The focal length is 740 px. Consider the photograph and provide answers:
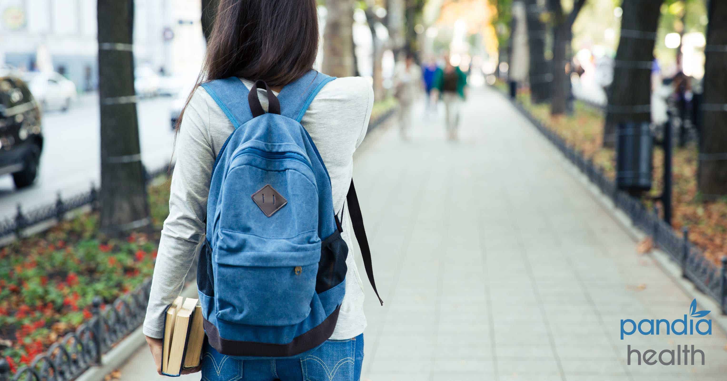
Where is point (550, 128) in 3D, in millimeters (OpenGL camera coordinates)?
(4783, 1599, -18828)

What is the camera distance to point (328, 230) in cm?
180

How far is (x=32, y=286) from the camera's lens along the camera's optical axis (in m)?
6.43

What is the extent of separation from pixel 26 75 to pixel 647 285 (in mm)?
33798

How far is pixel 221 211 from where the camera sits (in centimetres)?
164

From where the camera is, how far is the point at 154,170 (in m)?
12.6

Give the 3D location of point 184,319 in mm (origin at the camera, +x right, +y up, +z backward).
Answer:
(-450, -325, -1851)

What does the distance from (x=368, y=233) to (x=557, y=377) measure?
4.18 meters

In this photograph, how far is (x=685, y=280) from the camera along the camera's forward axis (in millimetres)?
6148

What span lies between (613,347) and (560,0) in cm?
1739

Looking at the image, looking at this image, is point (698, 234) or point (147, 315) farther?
point (698, 234)

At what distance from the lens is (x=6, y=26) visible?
42.5 metres

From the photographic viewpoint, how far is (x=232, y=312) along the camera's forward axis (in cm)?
165

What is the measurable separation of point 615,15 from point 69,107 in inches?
1205

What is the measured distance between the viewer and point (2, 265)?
23.5ft

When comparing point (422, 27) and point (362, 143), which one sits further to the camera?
point (422, 27)

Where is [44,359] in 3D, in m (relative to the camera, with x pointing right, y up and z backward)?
(-1.72, -0.91, -3.96)

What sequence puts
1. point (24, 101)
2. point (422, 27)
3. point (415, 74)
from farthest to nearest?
point (422, 27) → point (415, 74) → point (24, 101)

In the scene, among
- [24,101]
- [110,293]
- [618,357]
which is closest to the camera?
[618,357]

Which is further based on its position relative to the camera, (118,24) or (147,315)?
(118,24)

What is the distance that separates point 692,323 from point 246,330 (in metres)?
4.43

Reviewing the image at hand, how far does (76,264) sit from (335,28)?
8.60 metres

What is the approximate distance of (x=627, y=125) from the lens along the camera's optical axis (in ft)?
27.4
